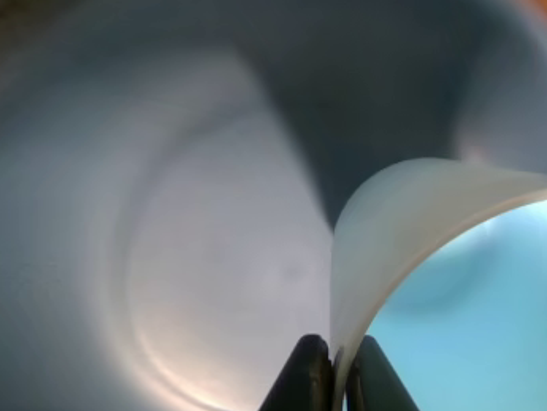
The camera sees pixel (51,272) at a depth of 16 cm.
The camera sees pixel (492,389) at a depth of 14 cm.
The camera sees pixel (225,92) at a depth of 16 cm.
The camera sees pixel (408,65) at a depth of 18 cm.
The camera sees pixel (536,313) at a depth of 14 cm.
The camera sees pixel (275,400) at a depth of 7 cm.
